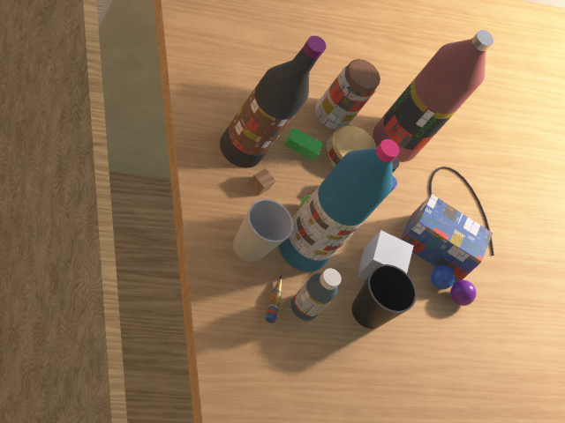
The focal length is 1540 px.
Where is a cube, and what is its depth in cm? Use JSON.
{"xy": [385, 254], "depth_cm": 246.2}
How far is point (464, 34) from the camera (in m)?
2.875
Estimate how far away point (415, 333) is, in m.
2.485
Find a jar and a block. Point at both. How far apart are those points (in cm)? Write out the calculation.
Jar: at (348, 94), depth ≈ 254.2 cm
Block: at (261, 181), depth ≈ 247.6 cm
Gap across the image ≈ 20.3 cm
Depth gap = 254.2 - 247.6 = 6.6 cm
Straight-line distance = sqrt(gap across the image^2 + depth gap^2) = sqrt(20.3^2 + 6.6^2) = 21.3 cm
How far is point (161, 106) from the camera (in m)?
3.164
